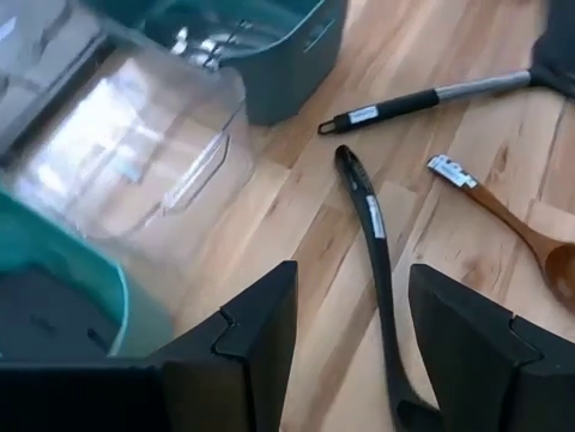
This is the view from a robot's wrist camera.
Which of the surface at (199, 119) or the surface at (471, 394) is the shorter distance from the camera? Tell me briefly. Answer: The surface at (471, 394).
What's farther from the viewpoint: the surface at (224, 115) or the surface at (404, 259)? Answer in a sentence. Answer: The surface at (224, 115) is the more distant one.
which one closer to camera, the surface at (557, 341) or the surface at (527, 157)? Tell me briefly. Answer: Looks like the surface at (557, 341).
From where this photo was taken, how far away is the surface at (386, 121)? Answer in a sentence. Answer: It's about 0.405 m away.
